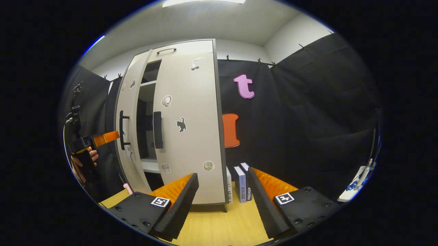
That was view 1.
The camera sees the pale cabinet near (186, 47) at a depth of 0.422 m.
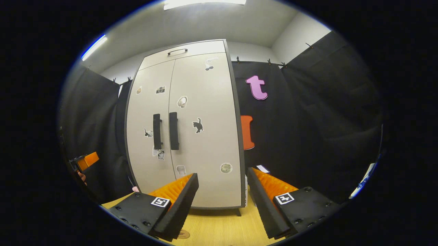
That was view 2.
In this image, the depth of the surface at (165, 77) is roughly 0.413 m.
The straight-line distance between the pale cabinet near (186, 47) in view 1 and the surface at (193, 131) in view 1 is 0.505 m.
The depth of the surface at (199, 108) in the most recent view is 0.388 m.
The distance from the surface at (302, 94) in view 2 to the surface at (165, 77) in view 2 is 1.115 m.
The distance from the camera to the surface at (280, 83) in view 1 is 0.962 m.
